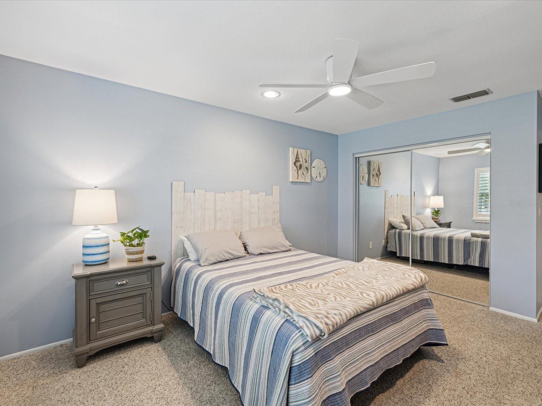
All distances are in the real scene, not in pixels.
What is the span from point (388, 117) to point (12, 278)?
454cm

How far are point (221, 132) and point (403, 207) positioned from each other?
2932 mm

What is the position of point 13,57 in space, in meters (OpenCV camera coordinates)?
(-2.10, -1.19, 2.15)

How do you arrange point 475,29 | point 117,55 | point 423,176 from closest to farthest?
point 475,29
point 117,55
point 423,176

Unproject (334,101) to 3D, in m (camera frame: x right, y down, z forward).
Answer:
(0.75, -1.20, 3.11)

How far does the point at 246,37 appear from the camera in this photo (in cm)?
189

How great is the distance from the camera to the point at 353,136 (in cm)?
460

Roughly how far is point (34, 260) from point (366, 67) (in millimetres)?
3301

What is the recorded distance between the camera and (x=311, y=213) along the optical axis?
4406 mm

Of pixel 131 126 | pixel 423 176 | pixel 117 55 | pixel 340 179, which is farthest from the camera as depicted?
pixel 340 179

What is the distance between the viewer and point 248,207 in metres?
3.58

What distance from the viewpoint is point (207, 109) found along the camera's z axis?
127 inches

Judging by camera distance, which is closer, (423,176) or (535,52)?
(535,52)

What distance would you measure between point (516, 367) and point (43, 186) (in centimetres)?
415

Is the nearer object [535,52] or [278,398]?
[278,398]

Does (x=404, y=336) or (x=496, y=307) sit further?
(x=496, y=307)

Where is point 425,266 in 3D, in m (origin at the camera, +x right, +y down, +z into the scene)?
(2.29, 0.94, 3.89)

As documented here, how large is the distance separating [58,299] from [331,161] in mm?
4140

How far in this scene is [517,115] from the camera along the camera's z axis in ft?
9.56

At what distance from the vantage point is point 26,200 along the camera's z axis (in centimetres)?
221

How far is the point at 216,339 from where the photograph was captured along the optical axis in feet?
6.47

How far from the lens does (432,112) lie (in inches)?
139

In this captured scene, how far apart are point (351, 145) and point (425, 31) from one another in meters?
2.84
